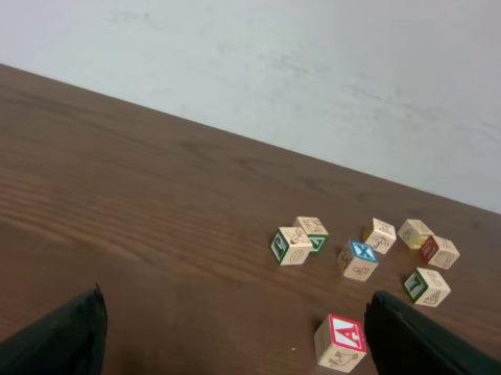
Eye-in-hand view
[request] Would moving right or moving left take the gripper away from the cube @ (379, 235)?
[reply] left
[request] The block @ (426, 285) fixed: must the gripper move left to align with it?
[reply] No.
